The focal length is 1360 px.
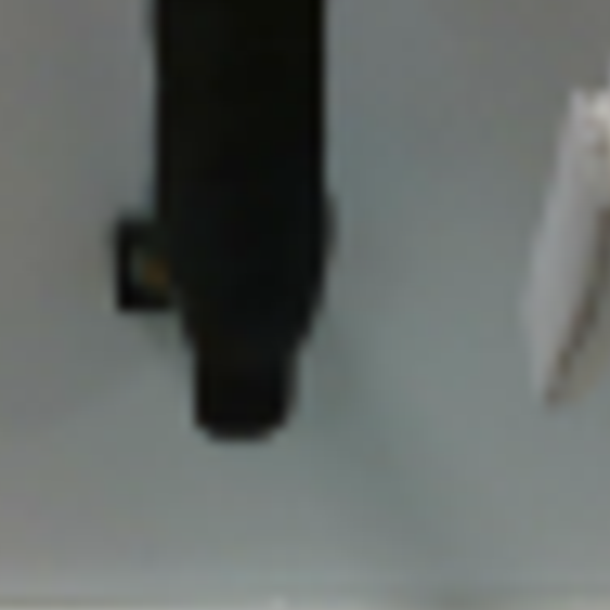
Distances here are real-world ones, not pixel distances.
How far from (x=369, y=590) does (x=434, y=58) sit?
137 mm

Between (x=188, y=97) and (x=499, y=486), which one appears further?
(x=499, y=486)

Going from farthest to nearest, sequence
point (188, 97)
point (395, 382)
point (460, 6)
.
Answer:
point (395, 382)
point (460, 6)
point (188, 97)

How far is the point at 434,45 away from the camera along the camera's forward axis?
0.289 metres

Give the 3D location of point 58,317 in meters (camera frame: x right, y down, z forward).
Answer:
(-0.056, 0.003, 0.311)

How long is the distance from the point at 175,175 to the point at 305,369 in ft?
0.334

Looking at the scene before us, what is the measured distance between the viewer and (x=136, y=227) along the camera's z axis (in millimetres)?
301

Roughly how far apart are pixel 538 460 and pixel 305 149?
0.137 m

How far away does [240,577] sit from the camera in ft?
1.128

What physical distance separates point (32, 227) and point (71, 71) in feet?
0.120

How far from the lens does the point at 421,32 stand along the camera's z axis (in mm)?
288

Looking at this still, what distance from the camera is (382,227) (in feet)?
1.005

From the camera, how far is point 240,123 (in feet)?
0.734

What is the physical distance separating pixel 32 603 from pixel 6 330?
0.075 metres

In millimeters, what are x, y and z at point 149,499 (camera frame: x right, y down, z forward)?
(-38, 48, 334)

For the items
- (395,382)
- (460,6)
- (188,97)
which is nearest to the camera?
(188,97)

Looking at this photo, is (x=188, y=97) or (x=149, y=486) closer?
(x=188, y=97)

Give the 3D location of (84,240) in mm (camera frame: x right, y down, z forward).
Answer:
(-49, -15, 304)

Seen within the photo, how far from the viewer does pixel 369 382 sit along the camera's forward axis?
323 mm

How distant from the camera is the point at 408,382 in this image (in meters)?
0.324

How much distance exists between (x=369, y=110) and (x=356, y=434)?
81 mm

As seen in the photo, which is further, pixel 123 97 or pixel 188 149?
pixel 123 97

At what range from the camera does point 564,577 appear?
1.142ft
